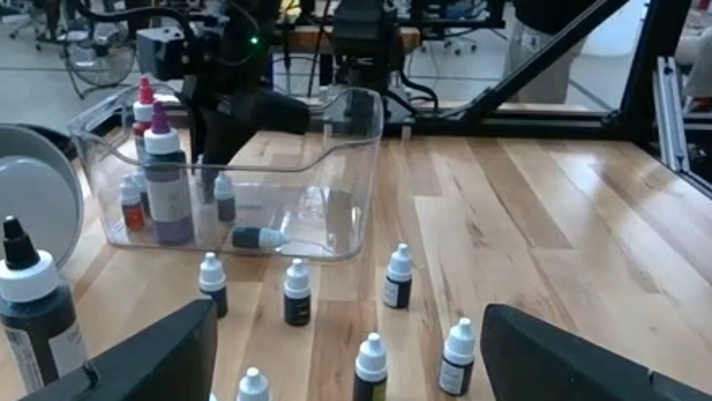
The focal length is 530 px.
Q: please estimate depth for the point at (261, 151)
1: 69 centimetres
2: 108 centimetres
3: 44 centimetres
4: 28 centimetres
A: 1
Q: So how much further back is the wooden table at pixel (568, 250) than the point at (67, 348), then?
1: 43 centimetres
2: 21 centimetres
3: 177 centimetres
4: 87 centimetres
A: 2
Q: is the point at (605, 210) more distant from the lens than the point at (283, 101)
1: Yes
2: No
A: 1
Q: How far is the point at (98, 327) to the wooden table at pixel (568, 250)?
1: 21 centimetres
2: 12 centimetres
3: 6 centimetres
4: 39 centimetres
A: 4
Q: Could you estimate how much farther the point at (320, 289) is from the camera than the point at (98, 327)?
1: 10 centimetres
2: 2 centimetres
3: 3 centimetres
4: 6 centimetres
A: 4
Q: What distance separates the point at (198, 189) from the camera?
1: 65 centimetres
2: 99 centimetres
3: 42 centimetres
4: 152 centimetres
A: 3
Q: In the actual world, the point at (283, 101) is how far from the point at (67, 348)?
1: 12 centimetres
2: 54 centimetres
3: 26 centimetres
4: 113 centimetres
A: 3
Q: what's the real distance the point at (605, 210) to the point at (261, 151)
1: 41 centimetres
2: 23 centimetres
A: 1
